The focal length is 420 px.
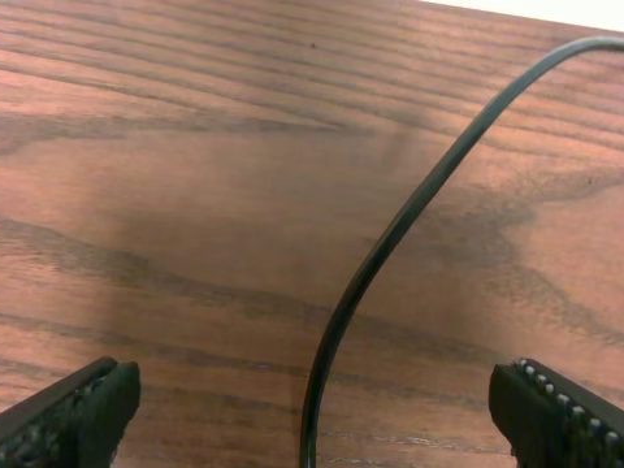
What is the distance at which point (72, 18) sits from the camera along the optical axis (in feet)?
0.543

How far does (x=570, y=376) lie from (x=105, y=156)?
0.178 metres

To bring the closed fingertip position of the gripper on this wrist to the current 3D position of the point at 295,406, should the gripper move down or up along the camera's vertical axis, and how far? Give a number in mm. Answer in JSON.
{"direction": "down", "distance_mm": 20}

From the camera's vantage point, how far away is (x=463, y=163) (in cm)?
16.0

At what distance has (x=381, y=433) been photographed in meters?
0.132

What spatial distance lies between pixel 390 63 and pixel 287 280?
0.320ft

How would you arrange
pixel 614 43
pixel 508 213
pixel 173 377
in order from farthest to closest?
pixel 614 43 > pixel 508 213 > pixel 173 377

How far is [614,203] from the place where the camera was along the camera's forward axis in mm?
160

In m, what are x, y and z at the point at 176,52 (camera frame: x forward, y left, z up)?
(0.164, 0.053, 0.071)

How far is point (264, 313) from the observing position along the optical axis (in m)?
0.140

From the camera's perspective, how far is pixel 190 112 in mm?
158

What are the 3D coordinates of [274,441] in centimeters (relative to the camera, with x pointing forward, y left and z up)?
(13.0, 1.1, -6.4)

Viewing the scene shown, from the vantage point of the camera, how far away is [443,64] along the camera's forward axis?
6.76 inches

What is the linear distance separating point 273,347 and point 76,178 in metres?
0.090

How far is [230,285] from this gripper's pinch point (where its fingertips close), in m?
0.056

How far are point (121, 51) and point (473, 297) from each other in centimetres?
16.0

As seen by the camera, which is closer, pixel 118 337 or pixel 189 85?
pixel 118 337

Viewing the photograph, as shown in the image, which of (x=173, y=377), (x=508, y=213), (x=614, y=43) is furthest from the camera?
(x=614, y=43)

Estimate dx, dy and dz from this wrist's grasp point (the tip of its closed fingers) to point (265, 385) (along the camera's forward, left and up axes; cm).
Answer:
(3.8, 1.5, -1.4)

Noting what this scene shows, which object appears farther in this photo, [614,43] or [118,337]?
[614,43]

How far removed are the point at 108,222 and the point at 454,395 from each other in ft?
0.424

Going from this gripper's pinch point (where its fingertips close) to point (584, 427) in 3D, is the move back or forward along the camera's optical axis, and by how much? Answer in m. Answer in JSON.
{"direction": "back", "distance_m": 0.027}

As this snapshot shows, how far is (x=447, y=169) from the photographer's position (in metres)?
0.159

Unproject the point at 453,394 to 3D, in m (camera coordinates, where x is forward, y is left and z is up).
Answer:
(0.137, -0.046, -0.052)

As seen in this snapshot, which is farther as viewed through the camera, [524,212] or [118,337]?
[524,212]

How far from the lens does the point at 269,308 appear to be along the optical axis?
0.140 metres

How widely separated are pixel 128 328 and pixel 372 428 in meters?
0.084
